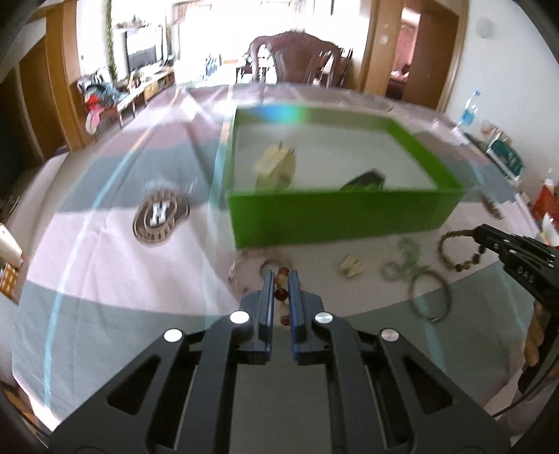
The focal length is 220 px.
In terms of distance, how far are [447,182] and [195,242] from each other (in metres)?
0.320

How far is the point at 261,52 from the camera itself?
78.7cm

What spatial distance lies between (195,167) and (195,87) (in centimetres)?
55.2

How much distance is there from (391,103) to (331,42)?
1.533ft

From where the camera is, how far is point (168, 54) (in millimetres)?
3450

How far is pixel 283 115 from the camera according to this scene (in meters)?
0.304

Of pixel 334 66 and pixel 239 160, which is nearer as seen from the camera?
pixel 239 160

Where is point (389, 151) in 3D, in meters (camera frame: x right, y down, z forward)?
(0.203, -0.129, 0.346)

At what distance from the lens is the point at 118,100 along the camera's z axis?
6.094 feet

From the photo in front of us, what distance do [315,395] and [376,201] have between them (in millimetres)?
173

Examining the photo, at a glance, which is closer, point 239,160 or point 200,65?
point 239,160

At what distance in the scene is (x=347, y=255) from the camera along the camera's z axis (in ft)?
0.695

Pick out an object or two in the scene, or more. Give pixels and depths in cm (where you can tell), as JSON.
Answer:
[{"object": "green box", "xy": [335, 216], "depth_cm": 18.9}, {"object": "dark chair", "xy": [296, 56], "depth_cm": 80.5}, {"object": "red-and-white bead bracelet", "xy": [282, 279]}, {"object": "windows", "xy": [233, 26]}]

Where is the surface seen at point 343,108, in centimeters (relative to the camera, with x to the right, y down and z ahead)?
(17.7, -31.7, 52.4)

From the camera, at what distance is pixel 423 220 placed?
219mm

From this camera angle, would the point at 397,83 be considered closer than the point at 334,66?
No

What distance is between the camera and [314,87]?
0.667 meters

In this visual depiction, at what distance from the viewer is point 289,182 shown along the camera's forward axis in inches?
10.25
